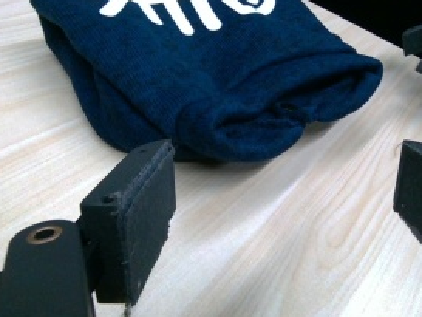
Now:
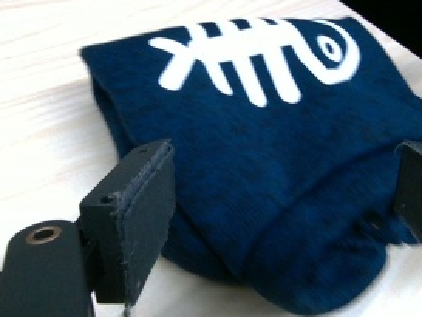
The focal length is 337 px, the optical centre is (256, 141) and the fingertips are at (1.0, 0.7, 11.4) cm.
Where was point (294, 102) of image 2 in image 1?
[216, 30]
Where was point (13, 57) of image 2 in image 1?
out of view
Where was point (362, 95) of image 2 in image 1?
[275, 21]
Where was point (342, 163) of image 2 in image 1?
[258, 66]
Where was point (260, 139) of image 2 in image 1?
[190, 56]
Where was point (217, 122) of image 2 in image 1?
[149, 37]
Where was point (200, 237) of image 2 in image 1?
[139, 114]
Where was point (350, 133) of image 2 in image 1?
[264, 45]
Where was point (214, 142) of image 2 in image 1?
[147, 48]
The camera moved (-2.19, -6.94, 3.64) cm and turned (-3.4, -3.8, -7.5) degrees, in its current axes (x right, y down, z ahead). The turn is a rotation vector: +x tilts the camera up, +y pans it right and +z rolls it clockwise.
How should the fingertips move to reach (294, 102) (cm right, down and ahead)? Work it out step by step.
Match in image 1: (216, 30)
Lens distortion: small
With the camera's turn undone = (216, 30) rotated by (3.4, 3.8, 7.5) degrees = (254, 5)
Shift in y = 5 - 102 = -97 px
Pixels from centre = 5 - 141 = -136 px
Depth = (focal length * move down - pixels from centre * move ahead) / shift = (337 * (-6.94) - (-136) * 3.64) / (-97) = (-2338.78 - (-495.04)) / (-97) = -1843.74 / (-97) = 19.0 cm
Right of the camera = (x - centre x) * depth / focal length = (294 - 256) * 19.0 / 337 = 2.1 cm
Down from the camera = (y - centre y) * depth / focal length = (102 - 141) * 19.0 / 337 = -2.2 cm
Offset = (right, down, depth) - fingertips = (2.1, -2.2, 19.0) - (1.0, 0.7, 11.4) = (1.1, -2.9, 7.6) cm
Would the fingertips close on that exact spot? no
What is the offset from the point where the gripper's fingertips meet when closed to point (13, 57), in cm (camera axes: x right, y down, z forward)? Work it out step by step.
Match in image 1: out of view, so can't triangulate
Estimated depth: about 20.6 cm
Right of the camera: about -15.1 cm
Down from the camera: about -5.1 cm
Offset = (right, down, depth) - fingertips = (-15.1, -5.1, 20.6) - (1.0, 0.7, 11.4) = (-16.1, -5.8, 9.2) cm
Would the fingertips close on that exact spot? no
